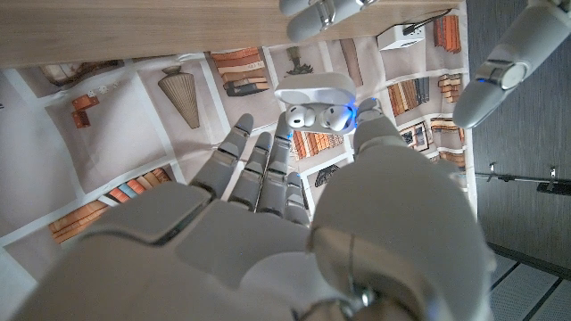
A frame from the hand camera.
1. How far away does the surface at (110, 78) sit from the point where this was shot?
42.4cm
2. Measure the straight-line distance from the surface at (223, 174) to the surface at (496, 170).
202.9cm
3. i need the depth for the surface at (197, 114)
50.2cm
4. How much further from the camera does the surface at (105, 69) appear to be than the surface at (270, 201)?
29.7cm
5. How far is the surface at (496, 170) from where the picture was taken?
143.6cm
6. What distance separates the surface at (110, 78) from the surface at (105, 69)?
1.8cm
